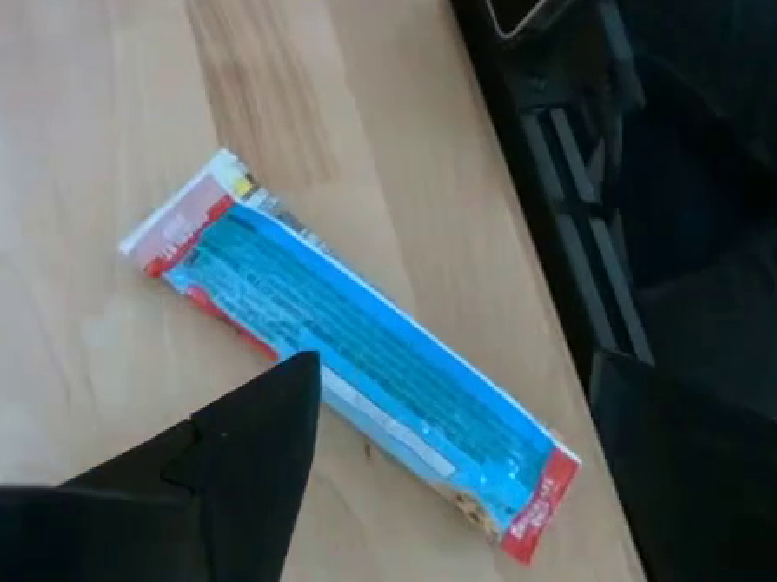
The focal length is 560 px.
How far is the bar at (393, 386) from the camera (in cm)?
16.3
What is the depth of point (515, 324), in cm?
19.5
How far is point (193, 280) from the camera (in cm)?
15.5
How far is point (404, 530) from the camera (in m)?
0.17
